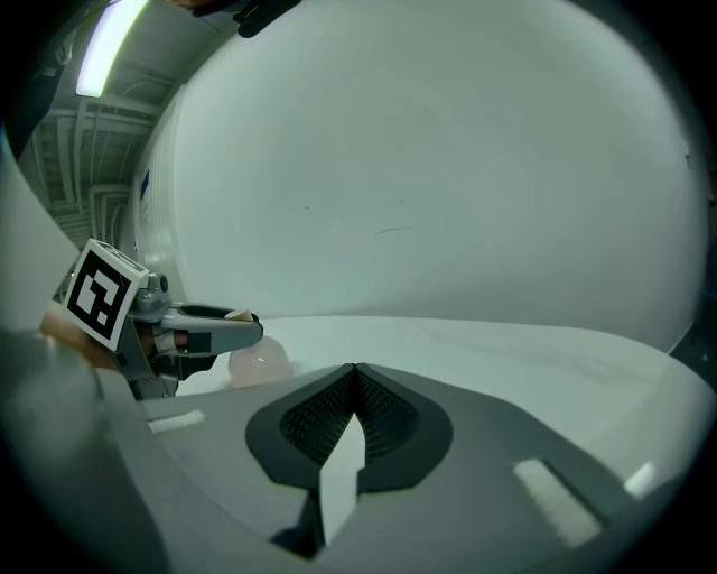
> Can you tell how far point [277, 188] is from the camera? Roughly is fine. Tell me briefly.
The image puts point [277, 188] at a depth of 0.34 m.
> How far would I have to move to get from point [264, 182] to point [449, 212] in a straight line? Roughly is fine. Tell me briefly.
From point [264, 182] to point [449, 212] it is 0.41 m.
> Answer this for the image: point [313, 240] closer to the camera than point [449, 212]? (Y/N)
N
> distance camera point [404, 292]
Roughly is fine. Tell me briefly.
The camera's distance to point [404, 292] comes out to 0.32 m.
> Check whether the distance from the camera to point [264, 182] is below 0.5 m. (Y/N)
Y
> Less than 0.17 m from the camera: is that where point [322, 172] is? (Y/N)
N
